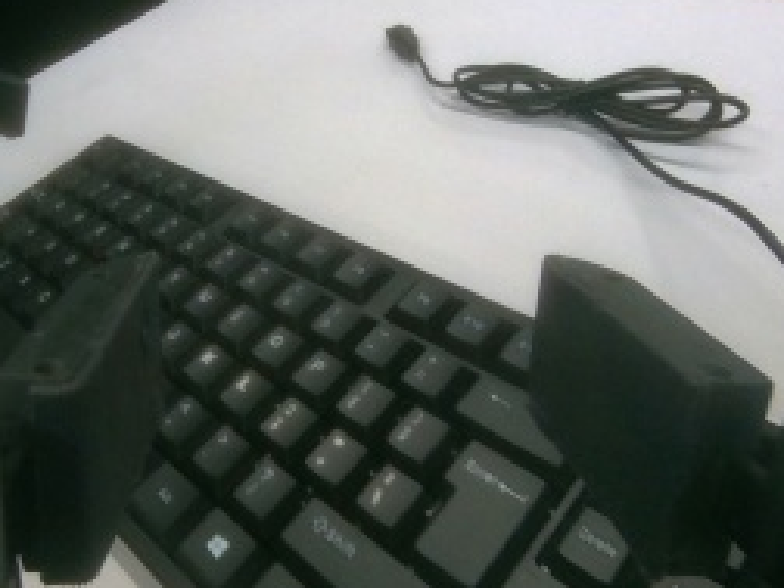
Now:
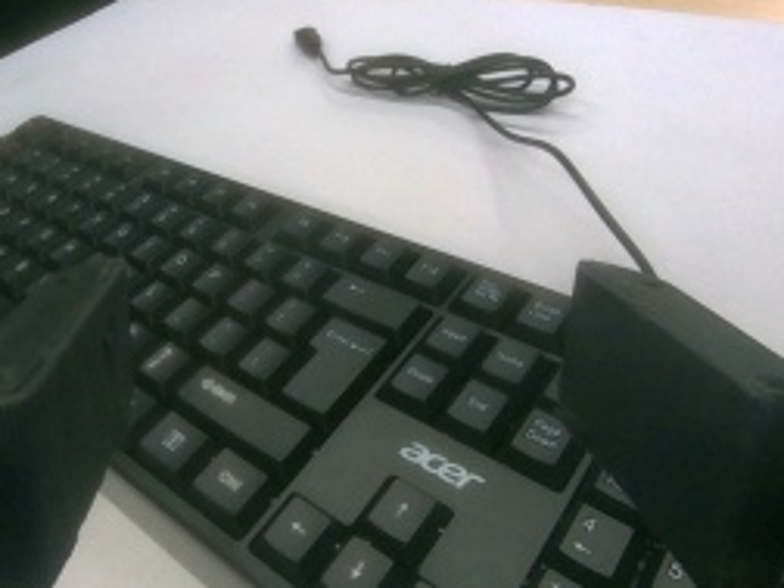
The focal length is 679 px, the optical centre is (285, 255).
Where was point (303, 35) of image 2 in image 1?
[396, 35]
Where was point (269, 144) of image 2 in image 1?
[365, 174]
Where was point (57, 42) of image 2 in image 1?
[123, 40]
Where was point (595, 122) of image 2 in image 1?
[773, 157]
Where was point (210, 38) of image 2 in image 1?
[289, 38]
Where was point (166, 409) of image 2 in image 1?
[268, 555]
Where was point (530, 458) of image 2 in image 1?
out of view
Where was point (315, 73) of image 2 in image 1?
[412, 81]
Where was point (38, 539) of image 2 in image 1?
on the gripper
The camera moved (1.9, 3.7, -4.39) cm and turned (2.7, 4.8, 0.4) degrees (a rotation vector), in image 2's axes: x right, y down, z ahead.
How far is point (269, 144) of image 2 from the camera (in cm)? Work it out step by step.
Same point in image 1: (365, 174)
Lens distortion: small
Without the rotation = (365, 174) rotated by (-2.7, -4.8, -0.4) degrees = (307, 206)
Shift in y = 206 - 144 = 62 px
Pixels from centre = 206 - 255 = -49 px
Depth = (focal length * move down - pixels from centre * move ahead) / shift = (679 * 3.7 - (-49) * (-4.39)) / 62 = (2512.3 - 215.11) / 62 = 2297.19 / 62 = 37.1 cm
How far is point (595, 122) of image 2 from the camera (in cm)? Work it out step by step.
Same point in image 1: (773, 157)
Lens distortion: small
Without the rotation = (773, 157) rotated by (-2.7, -4.8, -0.4) degrees = (689, 191)
Shift in x = 689 - 595 = 94 px
Pixels from centre = 689 - 285 = 404 px
Depth = (focal length * move right - pixels from centre * move ahead) / shift = (679 * 1.9 - 404 * (-4.39)) / 94 = (1290.1 - (-1773.56)) / 94 = 3063.66 / 94 = 32.6 cm
